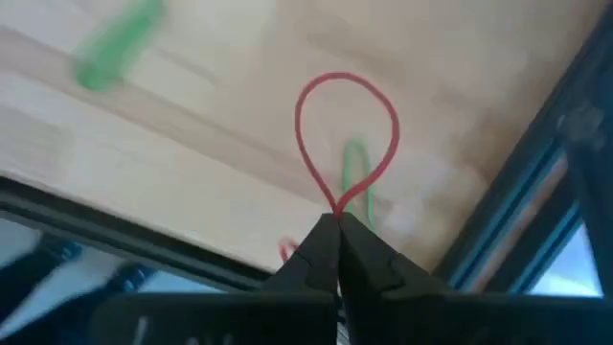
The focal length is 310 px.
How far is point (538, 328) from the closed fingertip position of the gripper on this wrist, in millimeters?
76

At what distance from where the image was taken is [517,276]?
252mm

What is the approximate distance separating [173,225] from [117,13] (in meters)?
0.143

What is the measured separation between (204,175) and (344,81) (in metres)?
0.118

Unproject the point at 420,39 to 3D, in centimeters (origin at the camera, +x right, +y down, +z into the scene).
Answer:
(7.8, -8.9, 20.8)

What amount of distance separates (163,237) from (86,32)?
14.4 cm

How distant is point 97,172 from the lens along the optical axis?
0.213 m

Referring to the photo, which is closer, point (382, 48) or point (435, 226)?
point (382, 48)

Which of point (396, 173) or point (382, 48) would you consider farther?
point (396, 173)

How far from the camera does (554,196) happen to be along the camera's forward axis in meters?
0.233

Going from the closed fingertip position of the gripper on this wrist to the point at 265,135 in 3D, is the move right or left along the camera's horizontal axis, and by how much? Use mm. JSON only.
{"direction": "left", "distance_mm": 37}

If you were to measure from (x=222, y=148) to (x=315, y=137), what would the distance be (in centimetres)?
6.5

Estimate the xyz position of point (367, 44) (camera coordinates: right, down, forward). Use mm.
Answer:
(42, -85, 206)

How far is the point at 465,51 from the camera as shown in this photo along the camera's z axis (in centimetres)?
21.3

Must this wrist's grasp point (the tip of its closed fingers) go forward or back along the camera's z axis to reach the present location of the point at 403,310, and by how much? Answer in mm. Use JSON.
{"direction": "back", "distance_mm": 57}

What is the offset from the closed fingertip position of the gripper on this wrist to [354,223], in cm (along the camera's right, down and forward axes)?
(0.4, -0.4, -1.9)

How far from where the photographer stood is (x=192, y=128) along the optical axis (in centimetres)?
21.1

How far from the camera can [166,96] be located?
20.3 cm

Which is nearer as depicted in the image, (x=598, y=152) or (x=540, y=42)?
(x=598, y=152)

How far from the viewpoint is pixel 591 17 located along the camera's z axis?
0.704 ft

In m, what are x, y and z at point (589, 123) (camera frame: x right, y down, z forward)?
(0.186, -0.032, 0.200)

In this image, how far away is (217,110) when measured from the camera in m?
0.209

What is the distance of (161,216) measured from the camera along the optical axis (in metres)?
0.227

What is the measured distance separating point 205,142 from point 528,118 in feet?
0.783

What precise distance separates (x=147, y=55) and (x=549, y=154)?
286 mm
